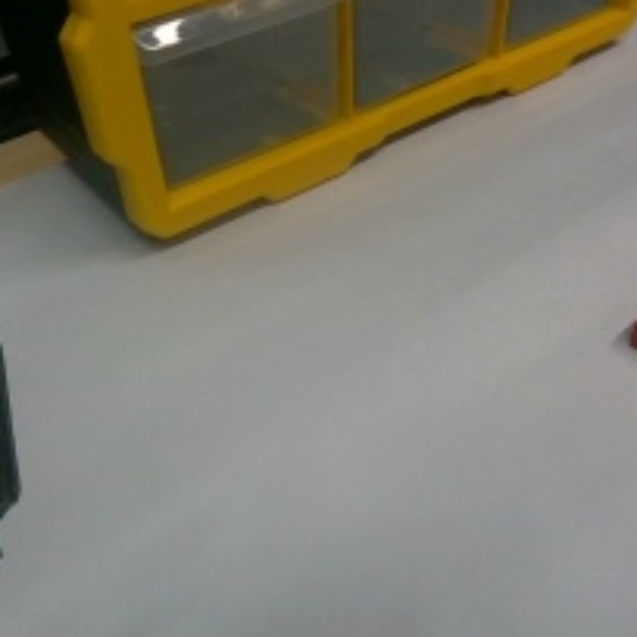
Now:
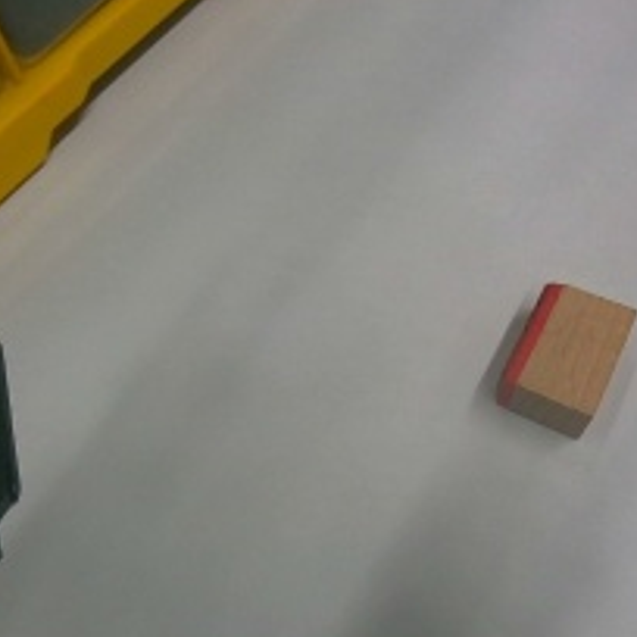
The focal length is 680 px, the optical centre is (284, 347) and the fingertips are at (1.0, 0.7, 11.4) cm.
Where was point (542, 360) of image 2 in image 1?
out of view
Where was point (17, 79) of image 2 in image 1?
[348, 118]
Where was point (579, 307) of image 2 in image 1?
out of view
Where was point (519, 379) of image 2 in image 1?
out of view
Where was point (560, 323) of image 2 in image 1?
out of view
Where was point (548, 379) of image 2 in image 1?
out of view
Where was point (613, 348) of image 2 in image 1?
out of view
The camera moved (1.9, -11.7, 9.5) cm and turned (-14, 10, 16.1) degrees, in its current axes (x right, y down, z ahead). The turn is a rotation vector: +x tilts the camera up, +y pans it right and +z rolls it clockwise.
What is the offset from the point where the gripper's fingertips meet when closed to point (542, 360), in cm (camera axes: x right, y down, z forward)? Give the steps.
Match in image 1: out of view, so can't triangulate
Estimated depth: about 17.6 cm
Right of the camera = (x - centre x) * depth / focal length = (542 - 284) * 17.6 / 680 = 6.7 cm
Down from the camera = (y - centre y) * depth / focal length = (360 - 347) * 17.6 / 680 = 0.3 cm
From the fingertips = (right, down, depth) - fingertips = (6.7, 0.3, 17.6) - (1.0, 0.7, 11.4) = (5.7, -0.4, 6.2) cm
Is that point where the fingertips would close? no
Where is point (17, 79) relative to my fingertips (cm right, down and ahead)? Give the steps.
Match in image 1: (348, 118)
Lens distortion: small
Without the rotation = (348, 118) rotated by (14, -10, -16.1) degrees = (130, -82)
Shift in y = -82 - 79 = -161 px
Pixels from centre = -82 - 347 = -429 px
Depth = (focal length * move down - pixels from centre * move ahead) / shift = (680 * (-11.7) - (-429) * 9.5) / (-161) = (-7956 - (-4075.5)) / (-161) = -3880.5 / (-161) = 24.1 cm
Right of the camera: about -9.6 cm
Down from the camera: about -9.6 cm
From the fingertips = (right, down, depth) - fingertips = (-9.6, -9.6, 24.1) - (1.0, 0.7, 11.4) = (-10.6, -10.3, 12.7) cm
Is that point where the fingertips would close? no
